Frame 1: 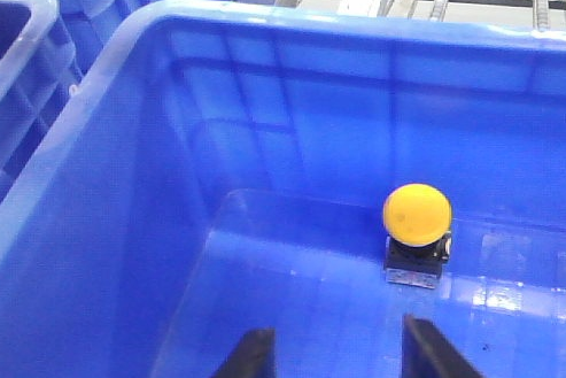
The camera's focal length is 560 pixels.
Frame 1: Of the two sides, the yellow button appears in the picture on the right.
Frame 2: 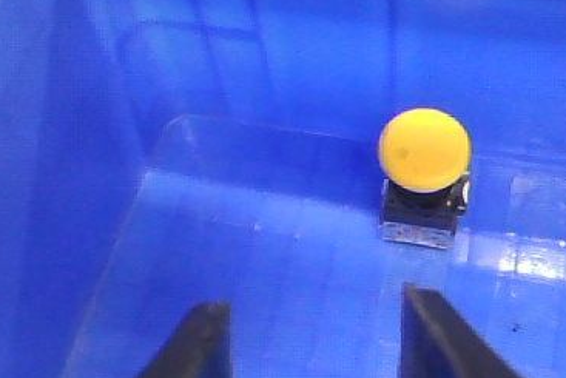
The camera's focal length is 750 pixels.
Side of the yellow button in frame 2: right.
